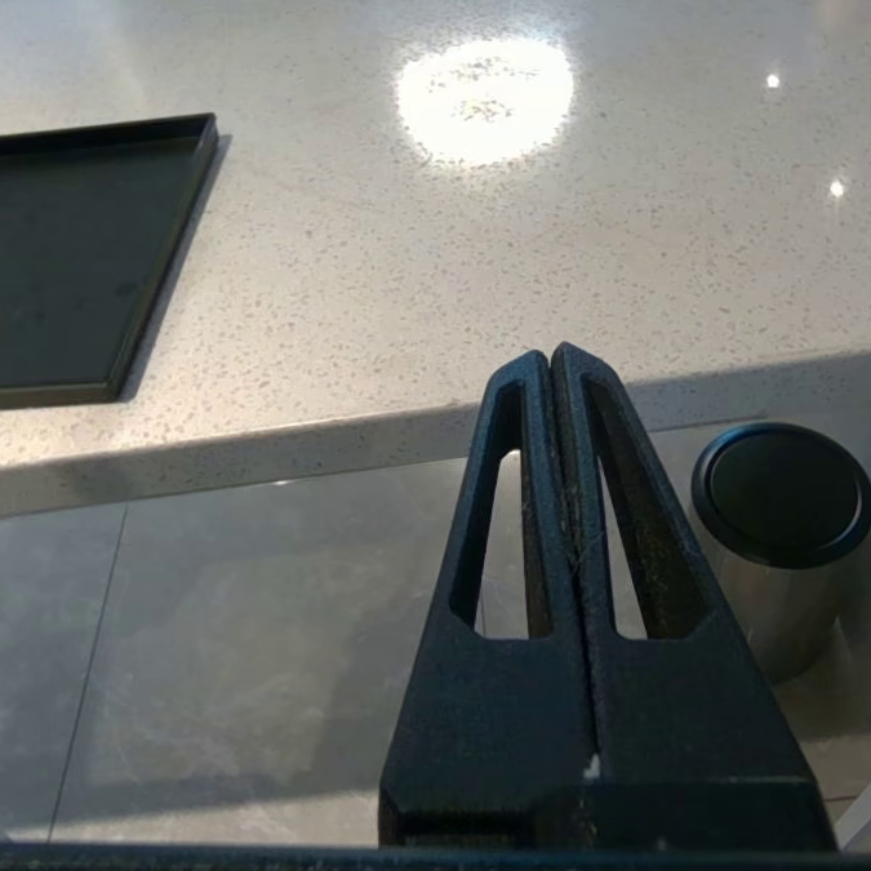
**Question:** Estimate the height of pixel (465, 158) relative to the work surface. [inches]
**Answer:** 0.0 inches.

